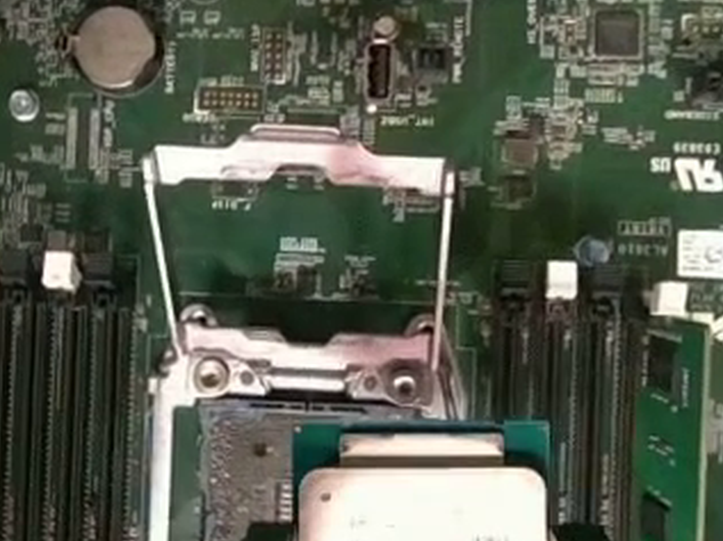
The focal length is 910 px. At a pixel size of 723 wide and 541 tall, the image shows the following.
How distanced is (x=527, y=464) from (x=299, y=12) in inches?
4.84

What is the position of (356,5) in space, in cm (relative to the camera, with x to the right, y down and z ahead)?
(-0.1, -6.5, 22.0)

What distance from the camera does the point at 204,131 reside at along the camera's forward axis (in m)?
0.222

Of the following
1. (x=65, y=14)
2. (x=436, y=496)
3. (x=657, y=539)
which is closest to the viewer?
(x=436, y=496)

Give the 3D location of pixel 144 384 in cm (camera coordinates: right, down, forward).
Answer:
(-5.3, 2.8, 22.4)

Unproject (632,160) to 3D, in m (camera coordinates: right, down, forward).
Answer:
(0.066, -0.027, 0.218)

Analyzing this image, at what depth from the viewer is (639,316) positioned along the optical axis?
0.689 feet

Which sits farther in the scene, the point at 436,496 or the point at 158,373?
the point at 158,373

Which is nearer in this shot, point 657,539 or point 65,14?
point 657,539

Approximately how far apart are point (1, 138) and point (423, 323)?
11.4cm

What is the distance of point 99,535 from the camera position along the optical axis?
0.738 feet

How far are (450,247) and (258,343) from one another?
51mm

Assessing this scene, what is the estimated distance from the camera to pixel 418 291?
0.726 feet

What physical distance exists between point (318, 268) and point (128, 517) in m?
0.076

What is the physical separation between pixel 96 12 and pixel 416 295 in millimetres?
104

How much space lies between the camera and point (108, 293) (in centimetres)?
21.3

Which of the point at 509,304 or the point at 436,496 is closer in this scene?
the point at 436,496

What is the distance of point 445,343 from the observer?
0.718ft

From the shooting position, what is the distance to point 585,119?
218 millimetres

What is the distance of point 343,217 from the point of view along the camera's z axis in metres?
0.222

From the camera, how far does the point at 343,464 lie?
160 mm

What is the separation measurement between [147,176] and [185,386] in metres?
0.052

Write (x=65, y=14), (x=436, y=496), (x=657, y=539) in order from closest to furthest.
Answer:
(x=436, y=496)
(x=657, y=539)
(x=65, y=14)
